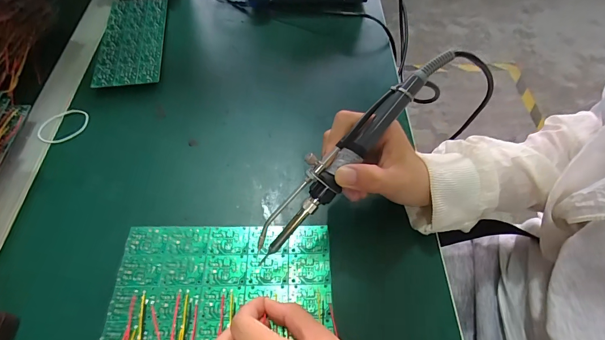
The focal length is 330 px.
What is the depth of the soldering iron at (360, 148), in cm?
24.8
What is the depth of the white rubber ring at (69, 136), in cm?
36.8
